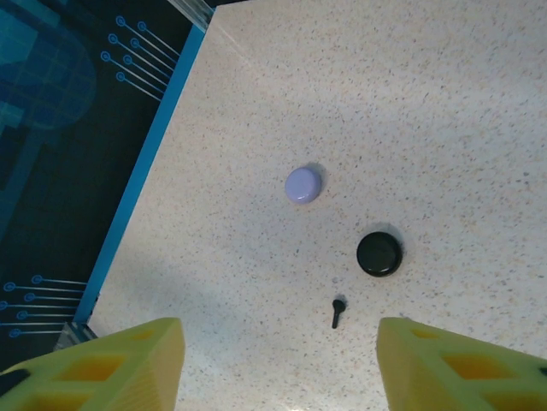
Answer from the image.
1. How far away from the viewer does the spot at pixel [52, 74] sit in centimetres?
57.7 centimeters
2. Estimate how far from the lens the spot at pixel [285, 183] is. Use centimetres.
45.1 centimeters
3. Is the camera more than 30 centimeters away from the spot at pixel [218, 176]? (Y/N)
Y
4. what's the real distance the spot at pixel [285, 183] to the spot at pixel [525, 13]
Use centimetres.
32.2 centimeters
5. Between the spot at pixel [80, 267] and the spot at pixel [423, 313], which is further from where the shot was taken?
the spot at pixel [80, 267]
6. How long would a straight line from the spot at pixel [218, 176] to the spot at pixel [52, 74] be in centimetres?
34.5 centimeters
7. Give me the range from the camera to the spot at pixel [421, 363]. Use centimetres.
6.6 centimeters
